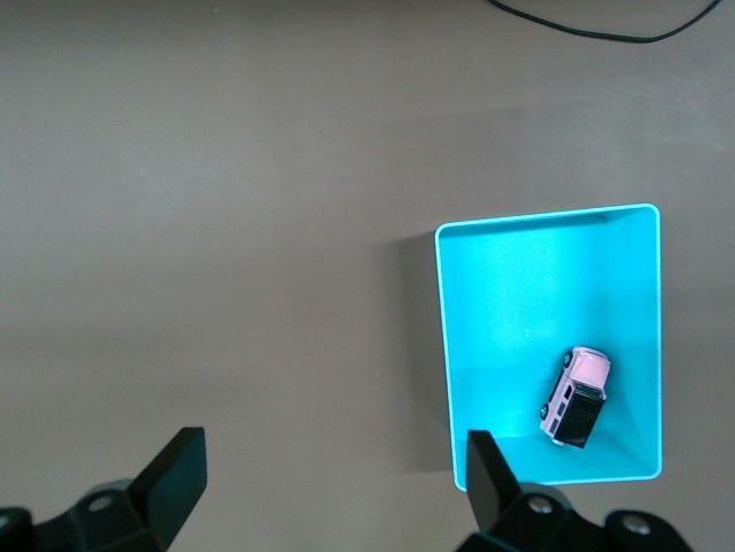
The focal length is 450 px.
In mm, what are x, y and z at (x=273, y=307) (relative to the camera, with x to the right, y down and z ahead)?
(-132, 41, 610)

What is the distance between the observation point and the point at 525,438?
0.61 metres

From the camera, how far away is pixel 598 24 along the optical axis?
541 mm

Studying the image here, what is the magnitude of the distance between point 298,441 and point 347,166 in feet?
1.28

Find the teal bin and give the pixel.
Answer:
[549, 216]

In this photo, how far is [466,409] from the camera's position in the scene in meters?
0.62

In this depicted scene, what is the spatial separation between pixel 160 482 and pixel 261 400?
0.54 meters

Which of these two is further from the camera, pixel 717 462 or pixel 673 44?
pixel 717 462

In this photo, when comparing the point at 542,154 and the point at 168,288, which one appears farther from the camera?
the point at 168,288

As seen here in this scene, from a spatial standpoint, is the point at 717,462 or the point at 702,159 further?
the point at 717,462

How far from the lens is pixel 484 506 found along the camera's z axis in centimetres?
12.6

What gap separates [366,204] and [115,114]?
1.159 ft

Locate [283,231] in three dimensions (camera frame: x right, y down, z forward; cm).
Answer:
(-11.6, -6.2, 59.5)

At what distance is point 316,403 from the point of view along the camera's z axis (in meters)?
0.63

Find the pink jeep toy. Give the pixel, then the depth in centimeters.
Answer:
(575, 397), 55.5 centimeters

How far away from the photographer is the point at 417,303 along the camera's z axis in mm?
600

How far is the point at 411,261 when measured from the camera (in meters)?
0.59

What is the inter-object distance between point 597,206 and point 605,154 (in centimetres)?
6.5

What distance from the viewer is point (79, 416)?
25.47 inches
